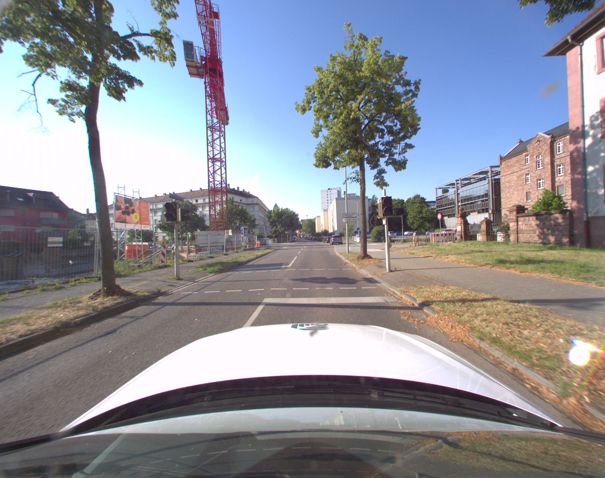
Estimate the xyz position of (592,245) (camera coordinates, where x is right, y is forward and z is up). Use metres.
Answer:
(15.46, 12.26, -0.40)

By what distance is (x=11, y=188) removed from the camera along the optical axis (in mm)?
45367

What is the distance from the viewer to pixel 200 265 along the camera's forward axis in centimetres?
1262

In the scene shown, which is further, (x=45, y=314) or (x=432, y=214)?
(x=432, y=214)

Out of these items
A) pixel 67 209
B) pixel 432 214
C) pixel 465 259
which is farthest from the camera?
pixel 432 214

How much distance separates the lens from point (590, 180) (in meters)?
12.2

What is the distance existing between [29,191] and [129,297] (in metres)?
69.0

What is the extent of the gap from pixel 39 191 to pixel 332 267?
71.7 meters

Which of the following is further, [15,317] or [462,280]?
[462,280]

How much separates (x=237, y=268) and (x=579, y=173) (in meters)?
20.1

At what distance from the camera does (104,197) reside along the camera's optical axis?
19.9ft

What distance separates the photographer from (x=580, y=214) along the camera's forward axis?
41.8ft

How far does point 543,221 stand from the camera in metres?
14.6

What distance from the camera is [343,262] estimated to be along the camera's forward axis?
43.6 ft

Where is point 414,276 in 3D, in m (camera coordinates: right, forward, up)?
(3.53, 7.39, -1.26)

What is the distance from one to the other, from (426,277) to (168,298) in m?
7.81

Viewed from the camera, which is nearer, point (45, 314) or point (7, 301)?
point (45, 314)

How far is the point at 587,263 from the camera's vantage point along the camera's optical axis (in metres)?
6.77

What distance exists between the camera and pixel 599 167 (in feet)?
38.8

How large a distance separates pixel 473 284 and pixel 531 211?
4802 cm

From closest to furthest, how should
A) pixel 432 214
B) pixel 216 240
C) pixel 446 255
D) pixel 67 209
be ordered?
pixel 446 255 → pixel 216 240 → pixel 67 209 → pixel 432 214

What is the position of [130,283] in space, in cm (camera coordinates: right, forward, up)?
(-621, 798, -159)

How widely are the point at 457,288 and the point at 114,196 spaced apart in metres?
16.9
